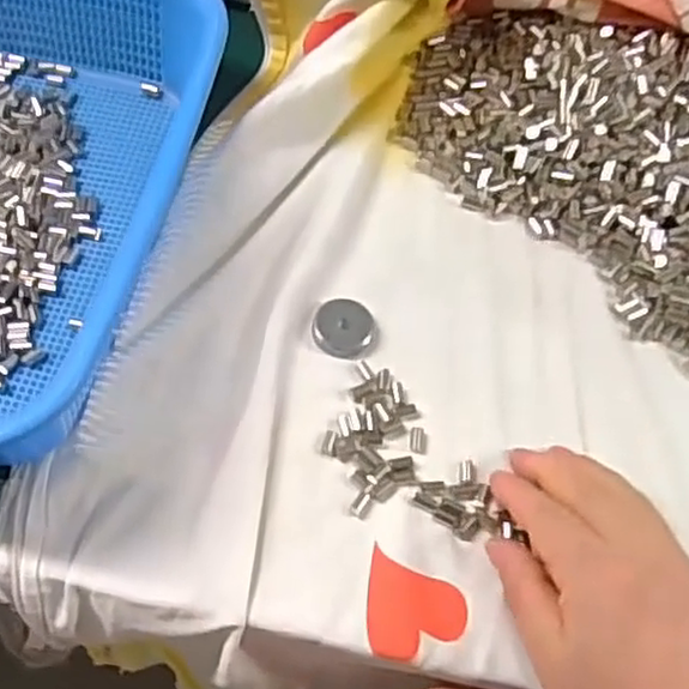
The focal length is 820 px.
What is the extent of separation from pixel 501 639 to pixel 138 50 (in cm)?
36.2

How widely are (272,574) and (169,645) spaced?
0.128 meters

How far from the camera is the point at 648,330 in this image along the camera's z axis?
17.23 inches

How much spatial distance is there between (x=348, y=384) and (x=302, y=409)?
26 millimetres

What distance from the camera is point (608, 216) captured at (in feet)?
1.510

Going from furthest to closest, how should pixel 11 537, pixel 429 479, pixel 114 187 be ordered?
pixel 114 187, pixel 429 479, pixel 11 537

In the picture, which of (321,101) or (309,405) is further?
(321,101)

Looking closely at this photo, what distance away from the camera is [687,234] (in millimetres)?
454

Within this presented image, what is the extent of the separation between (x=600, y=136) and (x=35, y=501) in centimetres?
34.8

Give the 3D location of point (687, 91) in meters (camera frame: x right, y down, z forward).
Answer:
(0.177, -0.134, 0.487)

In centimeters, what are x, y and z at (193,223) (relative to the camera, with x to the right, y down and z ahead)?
(-7.7, -6.0, 40.4)

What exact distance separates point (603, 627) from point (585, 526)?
1.59 inches

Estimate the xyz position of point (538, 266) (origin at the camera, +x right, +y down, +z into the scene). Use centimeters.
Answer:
(9.6, -3.9, 45.1)

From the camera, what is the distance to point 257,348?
0.397m

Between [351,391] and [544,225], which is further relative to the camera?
[544,225]

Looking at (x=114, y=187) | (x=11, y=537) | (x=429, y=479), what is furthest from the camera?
(x=114, y=187)

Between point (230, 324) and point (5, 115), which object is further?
point (5, 115)

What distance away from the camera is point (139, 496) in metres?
0.360

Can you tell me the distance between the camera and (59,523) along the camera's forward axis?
34.6cm

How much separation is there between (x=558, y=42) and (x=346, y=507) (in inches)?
11.86

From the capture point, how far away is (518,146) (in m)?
0.470

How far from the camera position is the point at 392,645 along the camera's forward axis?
1.138 feet

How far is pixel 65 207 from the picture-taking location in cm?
42.2
